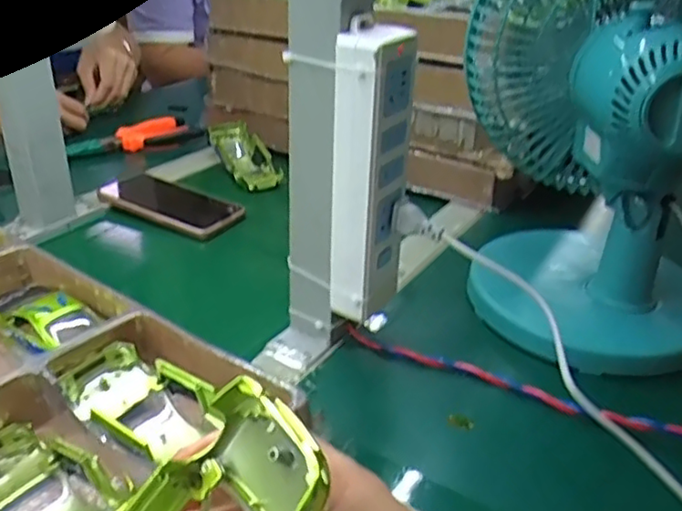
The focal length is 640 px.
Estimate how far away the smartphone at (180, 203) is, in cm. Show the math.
Edges: (106, 184), (230, 227)
Physical span across the line of sight ≈ 14.5 cm
Apparent span = √((230 − 106)² + (227 − 184)²) = 131 px
Depth = focal length × physical span ÷ apparent span = 640 × 14.5 ÷ 131 = 70.8 cm
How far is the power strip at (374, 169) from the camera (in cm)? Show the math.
Edges: (379, 24), (359, 323)
Physical span across the line of sight ≈ 20.3 cm
Apparent span = √((379 − 359)² + (323 − 24)²) = 300 px
Depth = focal length × physical span ÷ apparent span = 640 × 20.3 ÷ 300 = 43.3 cm
